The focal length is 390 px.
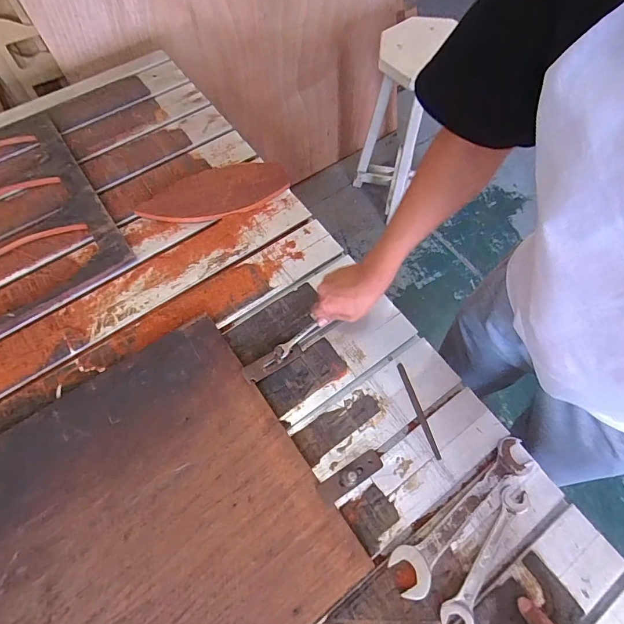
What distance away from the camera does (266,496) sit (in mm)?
524

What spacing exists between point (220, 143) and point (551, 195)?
0.718m

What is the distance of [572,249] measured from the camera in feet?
0.903

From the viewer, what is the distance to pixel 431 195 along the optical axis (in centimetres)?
51.8

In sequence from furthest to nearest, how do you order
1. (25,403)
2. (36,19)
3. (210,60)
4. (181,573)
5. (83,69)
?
(210,60)
(83,69)
(36,19)
(25,403)
(181,573)

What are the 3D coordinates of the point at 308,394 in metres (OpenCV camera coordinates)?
(-0.006, 0.126, 0.598)

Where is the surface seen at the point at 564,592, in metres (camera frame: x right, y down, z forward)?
(0.320, 0.356, 0.490)

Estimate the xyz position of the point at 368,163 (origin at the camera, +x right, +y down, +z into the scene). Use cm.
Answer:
(23.9, -62.5, 162.2)

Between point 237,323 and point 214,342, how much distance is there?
0.172 ft

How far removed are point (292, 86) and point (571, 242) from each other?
4.838ft

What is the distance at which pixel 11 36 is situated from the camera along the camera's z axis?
1.096 meters

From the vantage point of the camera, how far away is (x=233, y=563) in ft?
1.614

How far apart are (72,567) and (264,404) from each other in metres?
0.309

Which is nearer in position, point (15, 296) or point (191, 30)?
point (15, 296)

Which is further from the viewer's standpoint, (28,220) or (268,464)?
(28,220)

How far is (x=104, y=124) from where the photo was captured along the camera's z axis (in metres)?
0.851

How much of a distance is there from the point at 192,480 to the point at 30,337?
1.215ft

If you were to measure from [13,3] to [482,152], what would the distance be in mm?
1315

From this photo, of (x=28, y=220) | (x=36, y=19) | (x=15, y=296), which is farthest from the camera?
(x=36, y=19)

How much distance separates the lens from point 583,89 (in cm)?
22.5

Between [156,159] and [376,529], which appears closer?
[376,529]

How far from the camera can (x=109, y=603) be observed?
0.477 m

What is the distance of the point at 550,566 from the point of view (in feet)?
1.650
